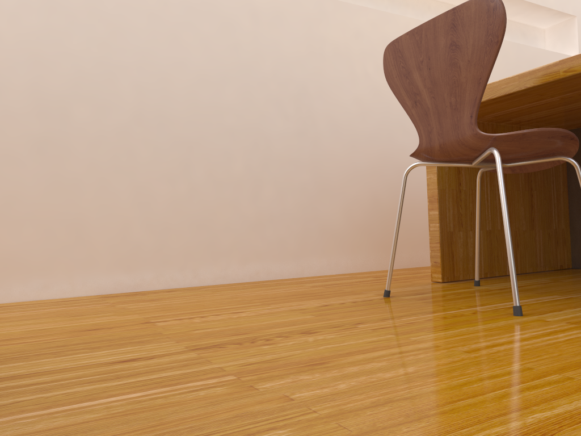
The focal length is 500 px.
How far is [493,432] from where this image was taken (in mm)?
451

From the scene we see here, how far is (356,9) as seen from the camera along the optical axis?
2278mm

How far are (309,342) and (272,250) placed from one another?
118cm

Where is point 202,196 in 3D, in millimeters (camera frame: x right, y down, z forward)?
(-330, -82, 1884)

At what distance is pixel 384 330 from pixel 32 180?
4.11 feet

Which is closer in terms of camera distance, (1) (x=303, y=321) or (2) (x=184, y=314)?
(1) (x=303, y=321)

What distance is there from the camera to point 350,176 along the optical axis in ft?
7.29

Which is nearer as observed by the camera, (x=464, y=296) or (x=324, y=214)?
(x=464, y=296)

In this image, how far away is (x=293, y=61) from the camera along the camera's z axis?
211cm

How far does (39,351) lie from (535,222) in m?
1.75

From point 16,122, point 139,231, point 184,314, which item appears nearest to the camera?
point 184,314

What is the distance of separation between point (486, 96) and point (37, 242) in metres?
1.46

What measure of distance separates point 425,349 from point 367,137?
162 cm

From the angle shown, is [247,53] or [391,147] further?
[391,147]

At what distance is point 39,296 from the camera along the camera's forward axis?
160cm

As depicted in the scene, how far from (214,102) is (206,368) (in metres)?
1.39

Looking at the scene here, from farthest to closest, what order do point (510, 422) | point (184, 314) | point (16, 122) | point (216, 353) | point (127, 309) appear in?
point (16, 122) > point (127, 309) > point (184, 314) > point (216, 353) > point (510, 422)

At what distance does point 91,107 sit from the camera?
1.70m

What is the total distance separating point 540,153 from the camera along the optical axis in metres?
1.26

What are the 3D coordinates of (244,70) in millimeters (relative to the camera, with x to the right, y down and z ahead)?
(-181, -585, 1992)

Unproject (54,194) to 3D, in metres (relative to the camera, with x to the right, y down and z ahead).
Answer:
(-0.77, -0.08, 1.64)

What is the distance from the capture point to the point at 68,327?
1.07 metres

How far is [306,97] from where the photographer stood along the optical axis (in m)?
2.13
